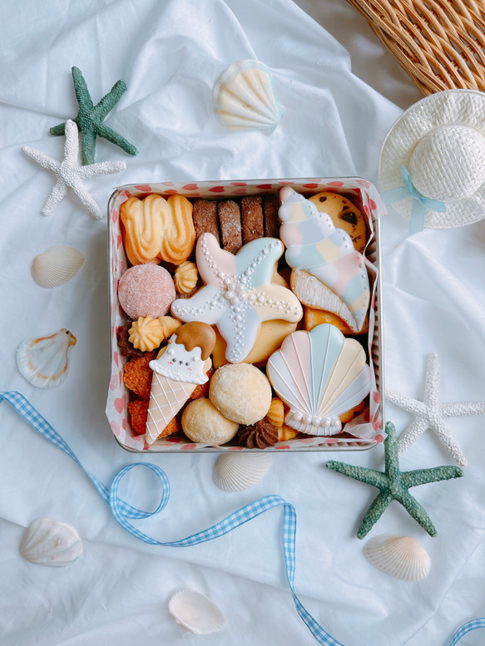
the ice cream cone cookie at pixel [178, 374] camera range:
17.1 in.
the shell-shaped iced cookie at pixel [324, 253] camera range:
17.3 in.
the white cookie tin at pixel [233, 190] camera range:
17.9 in.
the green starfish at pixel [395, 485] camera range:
18.7 in.
